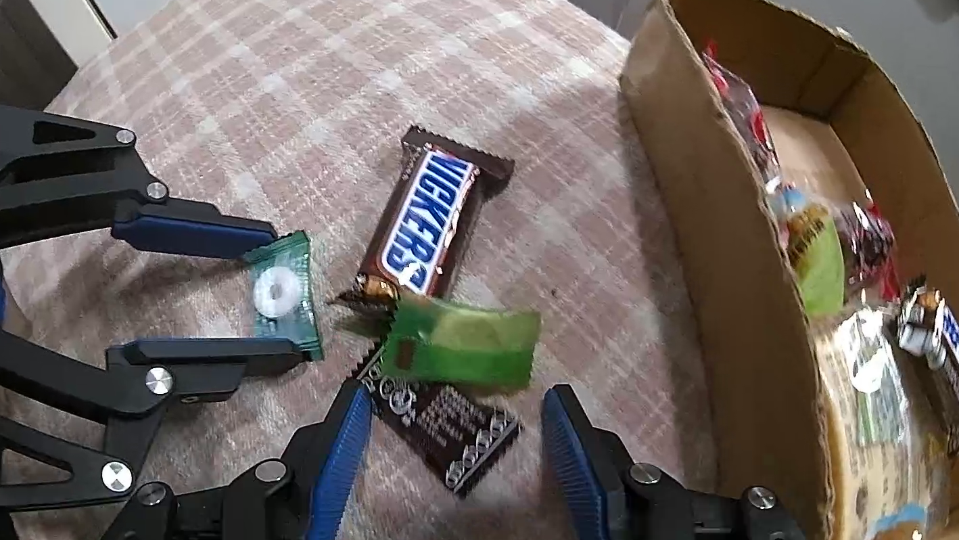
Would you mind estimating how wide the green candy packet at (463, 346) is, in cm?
2.3 centimetres
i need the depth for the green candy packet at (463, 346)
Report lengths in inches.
4.5 inches
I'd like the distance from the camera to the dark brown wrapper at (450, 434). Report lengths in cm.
11.5 centimetres
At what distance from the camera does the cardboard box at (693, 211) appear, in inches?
4.7 inches
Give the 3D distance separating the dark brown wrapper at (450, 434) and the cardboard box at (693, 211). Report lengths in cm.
10.4 centimetres
